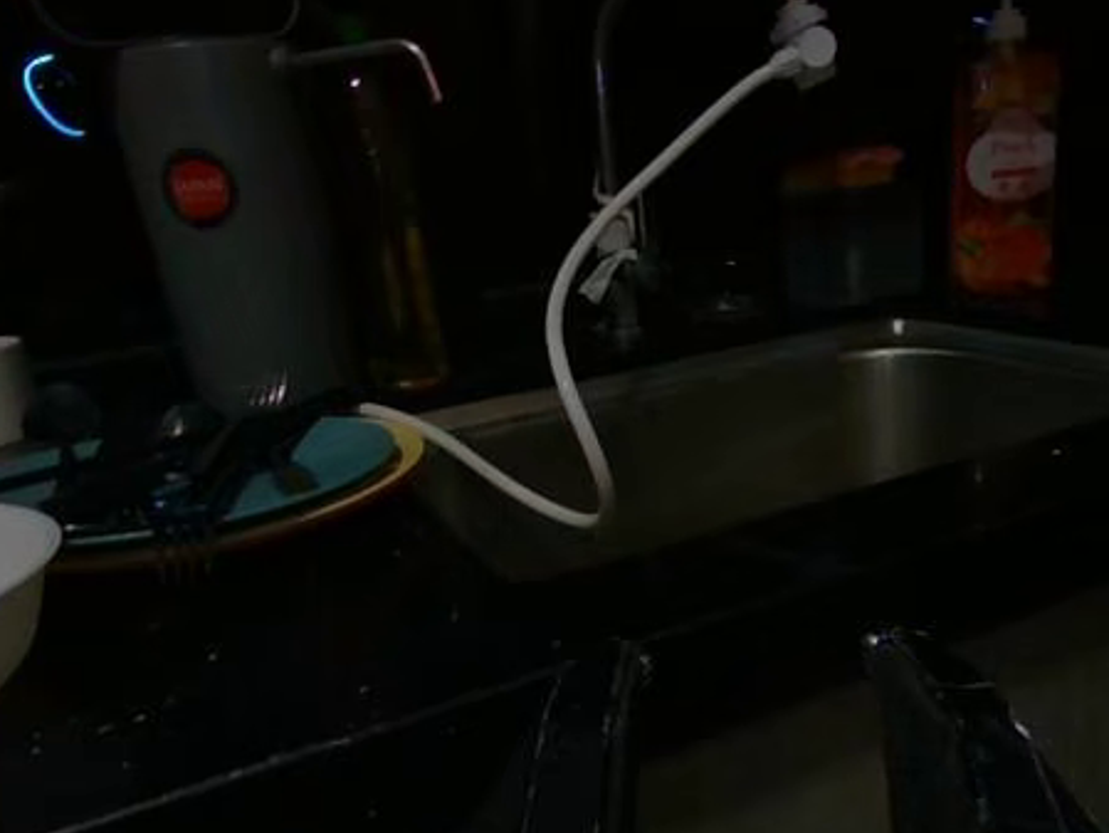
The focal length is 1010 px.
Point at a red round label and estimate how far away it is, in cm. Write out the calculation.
Position in the image: (198, 189)
Opposite edges: (200, 156), (200, 226)
Apparent size = 226 - 156 = 70 px
Real size ≈ 4.1 cm
Distance from the camera = focal length * real size / apparent size = 1010 * 4.1 / 70 = 59.2 cm
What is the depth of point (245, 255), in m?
0.633
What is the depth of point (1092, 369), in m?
0.759
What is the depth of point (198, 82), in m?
0.595
